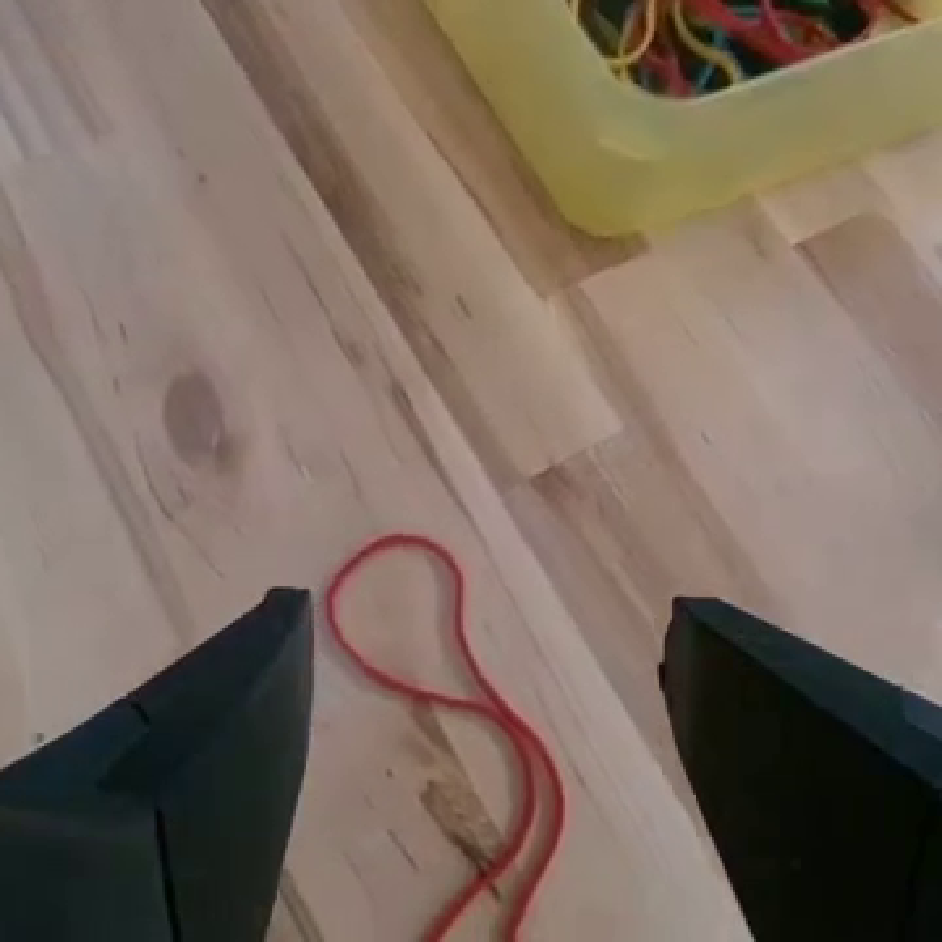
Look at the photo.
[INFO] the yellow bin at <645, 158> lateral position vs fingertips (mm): right: 49
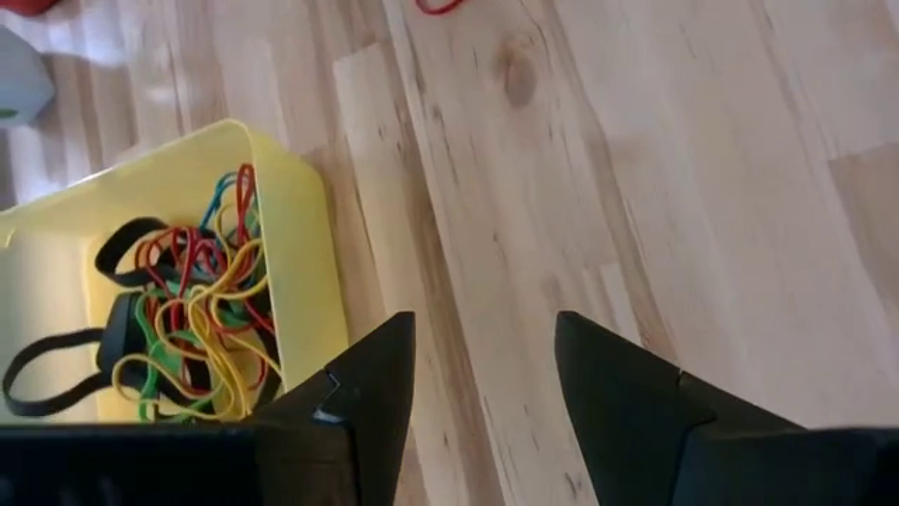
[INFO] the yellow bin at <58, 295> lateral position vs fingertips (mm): left: 318
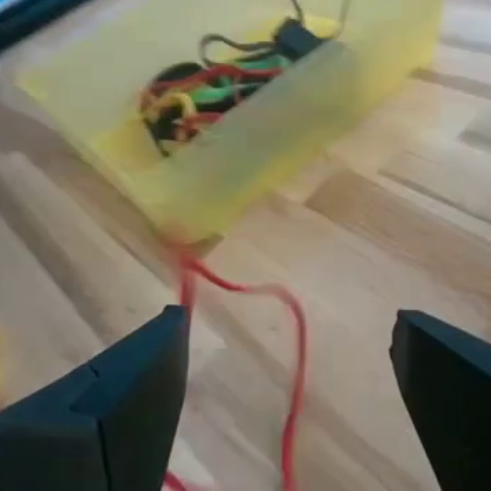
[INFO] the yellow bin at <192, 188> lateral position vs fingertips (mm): left: 42
